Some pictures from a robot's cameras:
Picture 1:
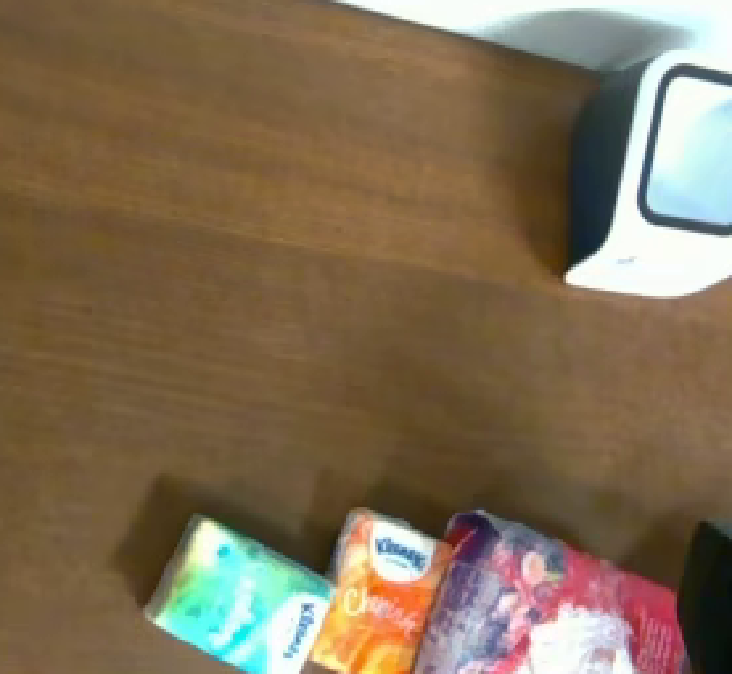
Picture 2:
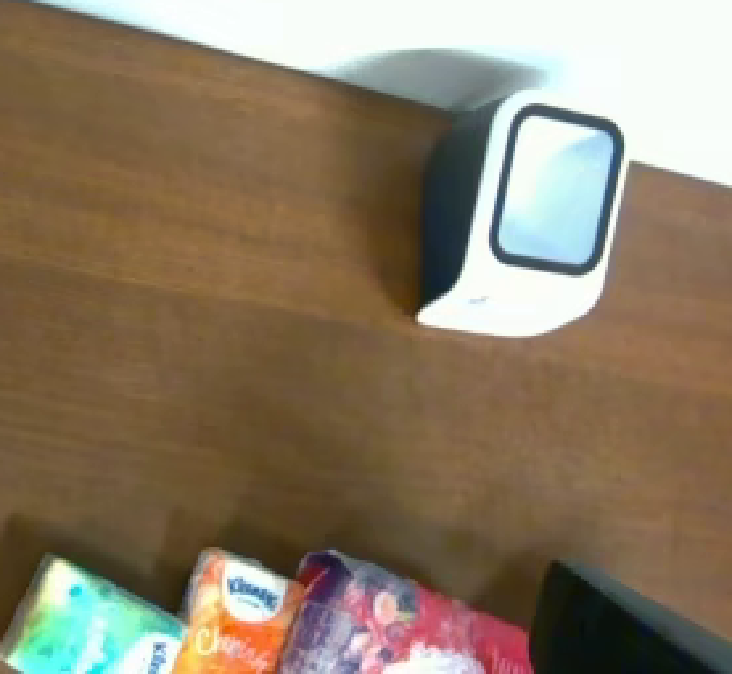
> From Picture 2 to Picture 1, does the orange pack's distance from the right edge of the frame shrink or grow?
shrink
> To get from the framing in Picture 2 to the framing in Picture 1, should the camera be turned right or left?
left
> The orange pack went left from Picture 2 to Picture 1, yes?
no
